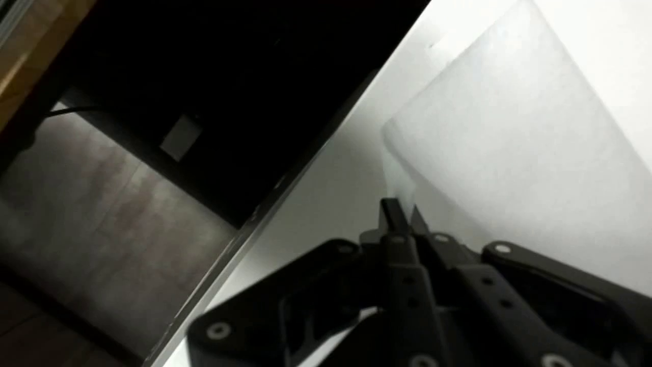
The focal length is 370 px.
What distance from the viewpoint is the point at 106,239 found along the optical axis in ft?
4.164

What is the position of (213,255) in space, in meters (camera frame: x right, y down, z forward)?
(-0.389, 0.237, 1.264)

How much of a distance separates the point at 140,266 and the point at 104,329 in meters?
0.278

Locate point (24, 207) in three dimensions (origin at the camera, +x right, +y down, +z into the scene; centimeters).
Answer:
(-102.5, 7.7, 126.2)

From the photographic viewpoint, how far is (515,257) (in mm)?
115

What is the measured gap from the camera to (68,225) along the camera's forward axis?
126.7 centimetres

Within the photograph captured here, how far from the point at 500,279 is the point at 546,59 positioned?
217 millimetres

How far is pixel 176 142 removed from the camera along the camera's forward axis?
108.0 cm

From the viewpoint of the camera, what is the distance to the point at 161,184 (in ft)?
4.010

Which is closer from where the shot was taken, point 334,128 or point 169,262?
point 334,128

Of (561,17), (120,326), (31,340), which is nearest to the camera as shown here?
(561,17)

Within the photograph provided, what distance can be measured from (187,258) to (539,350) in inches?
52.06

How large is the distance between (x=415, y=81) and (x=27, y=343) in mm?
1385

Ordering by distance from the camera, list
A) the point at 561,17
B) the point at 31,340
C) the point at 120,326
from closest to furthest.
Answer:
the point at 561,17, the point at 31,340, the point at 120,326

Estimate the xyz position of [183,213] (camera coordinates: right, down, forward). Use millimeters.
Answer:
(-480, 94, 1238)

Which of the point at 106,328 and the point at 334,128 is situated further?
the point at 106,328

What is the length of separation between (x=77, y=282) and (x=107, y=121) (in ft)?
1.929

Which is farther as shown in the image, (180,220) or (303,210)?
(180,220)

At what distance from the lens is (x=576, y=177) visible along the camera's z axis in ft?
0.869

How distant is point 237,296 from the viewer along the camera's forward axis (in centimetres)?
9.7

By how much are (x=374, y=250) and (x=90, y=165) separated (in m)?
1.355

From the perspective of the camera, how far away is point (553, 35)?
25.4cm

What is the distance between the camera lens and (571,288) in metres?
0.102
